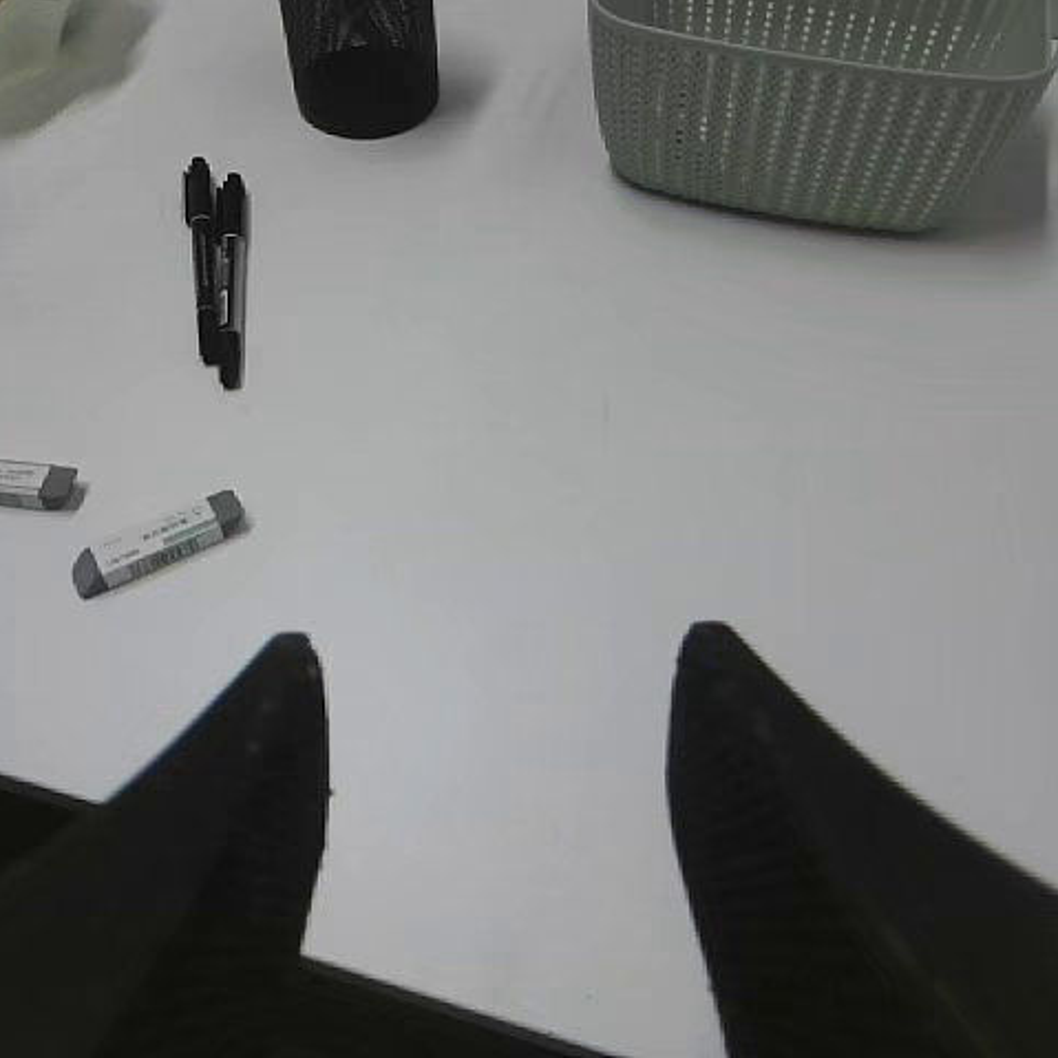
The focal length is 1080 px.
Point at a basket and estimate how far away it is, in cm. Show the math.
Location: (822, 109)
Edge pixels: (599, 114), (1028, 114)
Span in the image = 1028 − 599 = 429 px
Real span ≈ 18.0 cm
Depth = focal length × real span ÷ span in the image = 1080 × 18.0 ÷ 429 = 45.3 cm
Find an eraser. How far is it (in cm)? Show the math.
Location: (197, 526)
Edge pixels: (74, 578), (241, 508)
Span in the image = √((241 − 74)² + (578 − 508)²) = 181 px
Real span ≈ 6.2 cm
Depth = focal length × real span ÷ span in the image = 1080 × 6.2 ÷ 181 = 37.0 cm
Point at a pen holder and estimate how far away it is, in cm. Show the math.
Location: (361, 51)
Edge pixels: (292, 68), (436, 68)
Span in the image = 436 − 292 = 144 px
Real span ≈ 7.1 cm
Depth = focal length × real span ÷ span in the image = 1080 × 7.1 ÷ 144 = 53.2 cm
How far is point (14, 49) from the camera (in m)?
0.567
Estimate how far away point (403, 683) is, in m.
0.366
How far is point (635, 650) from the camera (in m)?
0.372
